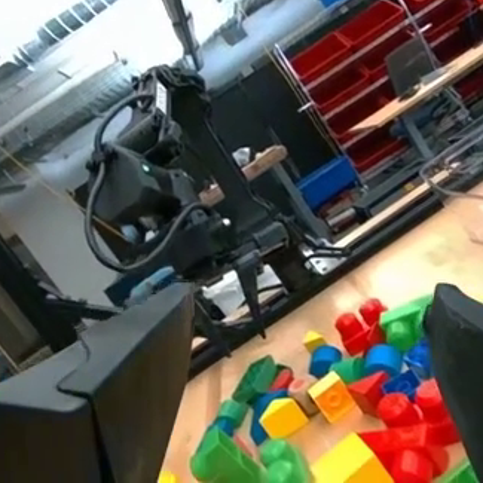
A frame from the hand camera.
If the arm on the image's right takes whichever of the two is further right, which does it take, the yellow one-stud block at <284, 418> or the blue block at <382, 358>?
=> The blue block
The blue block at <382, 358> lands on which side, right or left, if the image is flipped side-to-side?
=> Left
